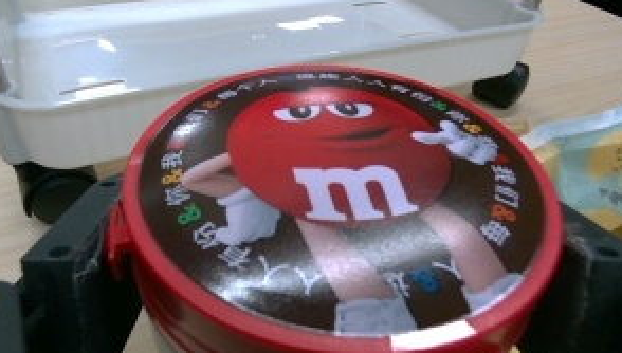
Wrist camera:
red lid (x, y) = (x=339, y=197)
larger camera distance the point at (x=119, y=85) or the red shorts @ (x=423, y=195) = No red shorts in view
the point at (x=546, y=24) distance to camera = 52 centimetres
